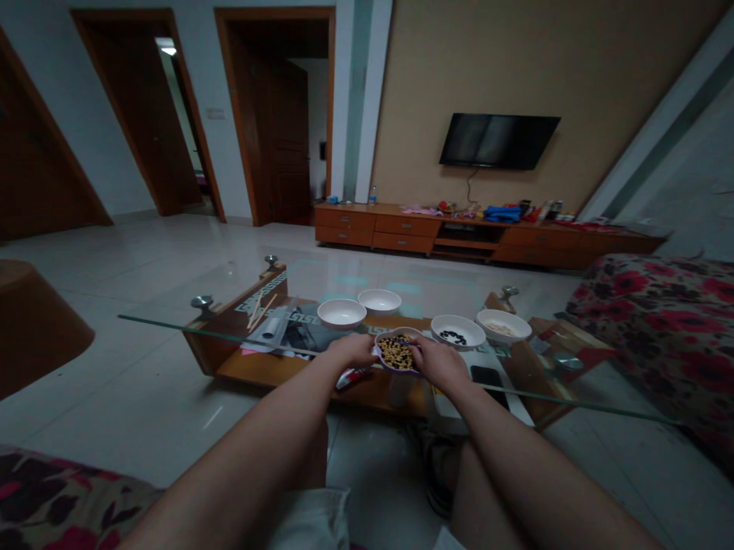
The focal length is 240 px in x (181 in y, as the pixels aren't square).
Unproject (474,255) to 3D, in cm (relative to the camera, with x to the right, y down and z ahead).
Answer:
(87.5, -21.4, 196.5)

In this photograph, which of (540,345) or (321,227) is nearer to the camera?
(540,345)

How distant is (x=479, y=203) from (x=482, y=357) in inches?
66.97

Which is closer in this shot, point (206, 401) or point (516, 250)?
point (206, 401)

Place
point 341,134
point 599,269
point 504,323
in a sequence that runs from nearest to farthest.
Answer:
1. point 504,323
2. point 599,269
3. point 341,134

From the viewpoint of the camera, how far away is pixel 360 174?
6.374 ft

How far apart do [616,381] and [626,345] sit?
0.588ft

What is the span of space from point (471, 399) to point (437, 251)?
190.2 cm

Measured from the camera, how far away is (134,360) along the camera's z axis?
2.985 feet

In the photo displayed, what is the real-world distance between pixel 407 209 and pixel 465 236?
54.7 centimetres

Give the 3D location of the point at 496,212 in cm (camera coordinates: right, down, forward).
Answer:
(96.5, -61.7, 179.0)

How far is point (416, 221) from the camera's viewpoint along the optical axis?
181.7 cm

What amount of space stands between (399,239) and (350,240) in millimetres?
398

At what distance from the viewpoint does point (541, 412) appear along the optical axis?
60.7 centimetres

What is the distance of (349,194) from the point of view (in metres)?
2.061

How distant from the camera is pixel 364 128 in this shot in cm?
170.7

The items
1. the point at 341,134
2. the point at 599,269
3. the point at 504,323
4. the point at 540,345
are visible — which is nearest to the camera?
the point at 504,323

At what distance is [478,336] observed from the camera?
551 mm

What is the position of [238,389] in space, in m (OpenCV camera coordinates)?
(-0.445, 0.520, 0.822)

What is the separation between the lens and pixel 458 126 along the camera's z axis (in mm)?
3251

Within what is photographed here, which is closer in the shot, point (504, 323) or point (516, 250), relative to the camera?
point (504, 323)

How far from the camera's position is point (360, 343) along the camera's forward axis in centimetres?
44.8

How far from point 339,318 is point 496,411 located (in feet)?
1.145
